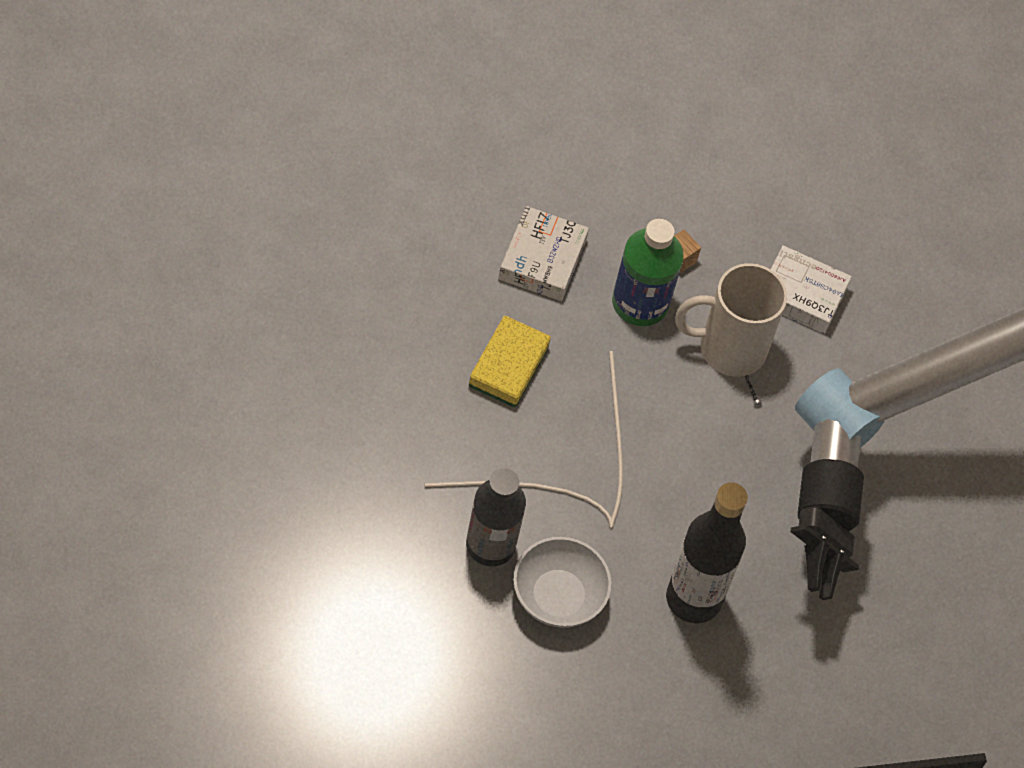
what is distance of pixel (820, 479) to the camera
Round it. Answer: Around 9ft.
Please report the distance between the lens and the bottle at (709, 558). Round it. Answer: Depth: 9ft.
How far does the camera sit from the bowl at (562, 582)? Round it. Answer: Estimated at 9ft.
How far back from the lens is the box at (543, 253)? Round it. Answer: About 10ft.
Let me know the depth of pixel (964, 417). Round it. Answer: The camera is 10ft from pixel (964, 417).
